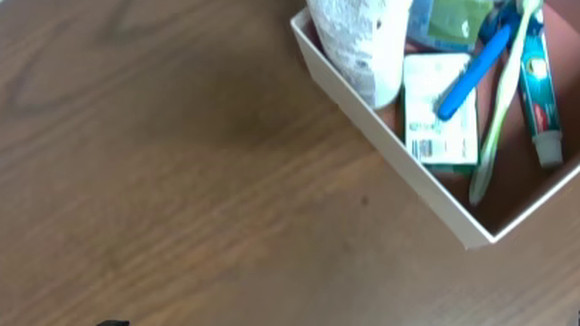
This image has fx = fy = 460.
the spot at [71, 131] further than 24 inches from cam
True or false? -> False
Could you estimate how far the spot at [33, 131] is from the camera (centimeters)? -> About 43.6 centimeters from the camera.
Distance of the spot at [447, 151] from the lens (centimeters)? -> Somewhere near 32.7 centimeters.
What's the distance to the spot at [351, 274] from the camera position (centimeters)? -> Around 35.0 centimeters.
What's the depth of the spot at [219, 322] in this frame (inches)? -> 14.3 inches, roughly.
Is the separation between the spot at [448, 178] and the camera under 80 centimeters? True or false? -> True
